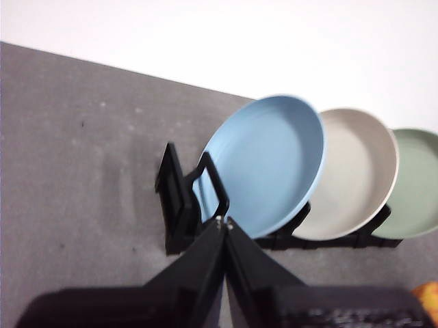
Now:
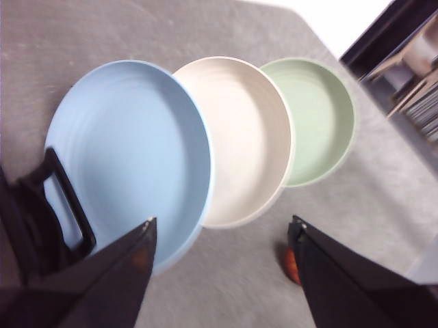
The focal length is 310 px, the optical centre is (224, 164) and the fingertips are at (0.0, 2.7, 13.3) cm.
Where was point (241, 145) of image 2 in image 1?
[351, 177]
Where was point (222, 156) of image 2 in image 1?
[333, 186]
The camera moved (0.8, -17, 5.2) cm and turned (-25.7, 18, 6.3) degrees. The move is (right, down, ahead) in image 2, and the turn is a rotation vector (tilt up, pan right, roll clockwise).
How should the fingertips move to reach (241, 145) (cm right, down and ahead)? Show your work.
Match in image 1: (351, 177)
Lens distortion: small
Corrected for the turn = (351, 177) rotated by (25.7, -18, -6.3) degrees = (245, 25)
Disparity in y = 25 − 145 = -120 px
Pixels from centre = 25 − 164 = -139 px
Depth = (focal length × move down − pixels from centre × move ahead) / disparity = (310 × (-17) − (-139) × 5.2) / (-120) = (-5270 − (-722.8)) / (-120) = -4547.2 / (-120) = 37.9 cm
Right of the camera = (x − centre x) × depth / focal length = (241 − 224) × 37.9 / 310 = 2.1 cm
Down from the camera = (y − centre y) × depth / focal length = (145 − 164) × 37.9 / 310 = -2.3 cm
From the fingertips = (right, down, depth) − fingertips = (2.1, -2.3, 37.9) − (0.0, 2.7, 13.3) = (2.1, -5.0, 24.6) cm
Between the fingers? no
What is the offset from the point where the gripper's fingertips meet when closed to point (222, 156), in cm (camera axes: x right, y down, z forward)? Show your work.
Match in image 1: (333, 186)
Lens distortion: small
Corrected for the turn = (333, 186) rotated by (25.7, -18, -6.3) degrees = (228, 36)
Disparity in y = 36 − 156 = -120 px
Pixels from centre = 36 − 164 = -128 px
Depth = (focal length × move down − pixels from centre × move ahead) / disparity = (310 × (-17) − (-128) × 5.2) / (-120) = (-5270 − (-665.6)) / (-120) = -4604.4 / (-120) = 38.4 cm
Right of the camera = (x − centre x) × depth / focal length = (222 − 224) × 38.4 / 310 = -0.2 cm
Down from the camera = (y − centre y) × depth / focal length = (156 − 164) × 38.4 / 310 = -1.0 cm
From the fingertips = (right, down, depth) − fingertips = (-0.2, -1.0, 38.4) − (0.0, 2.7, 13.3) = (-0.2, -3.7, 25.1) cm
Between the fingers? no
